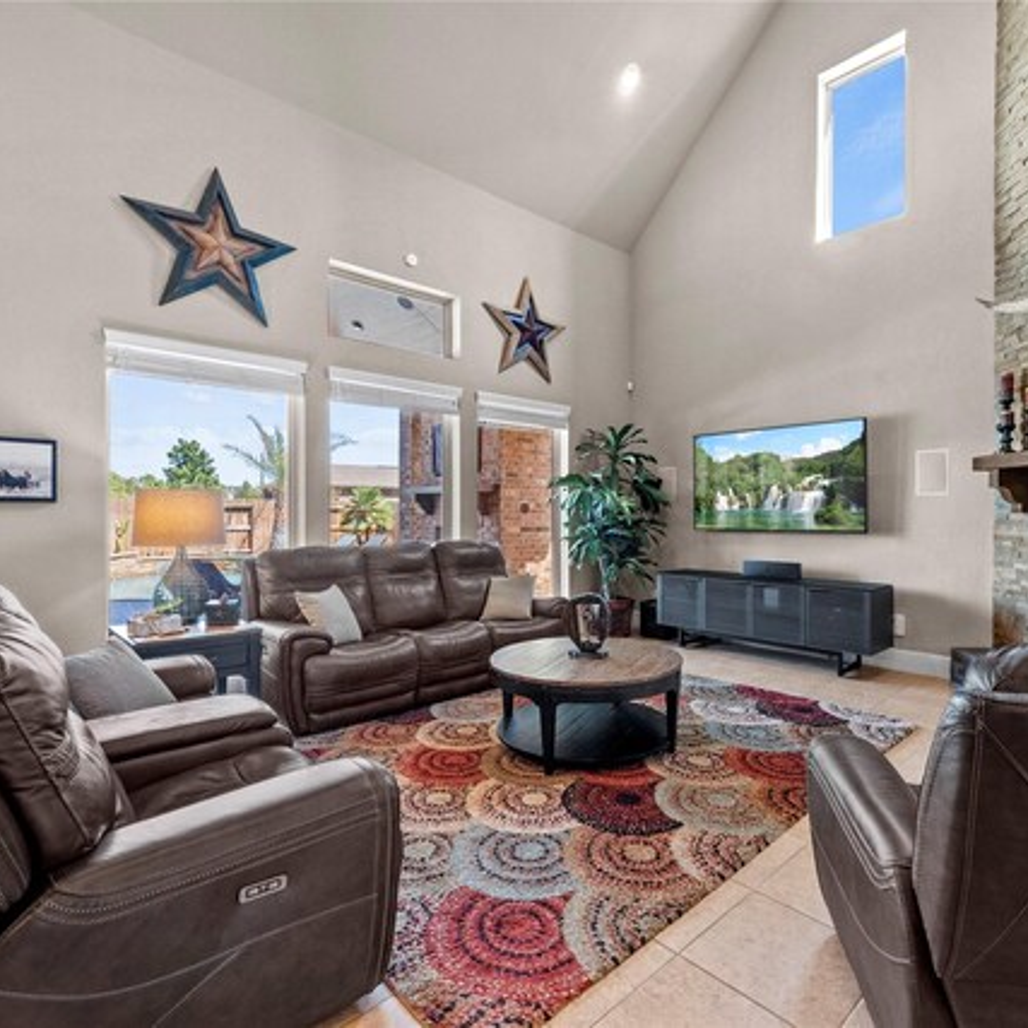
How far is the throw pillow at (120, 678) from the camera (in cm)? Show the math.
Endpoints: (73, 705), (167, 686)
Real size ~ 32.2 cm
Apparent size = sqrt((167 - 73)**2 + (705 - 686)**2) = 96 px
Focal length ~ 630 px
Depth = focal length * real size / apparent size = 630 * 32.2 / 96 = 211.3 cm
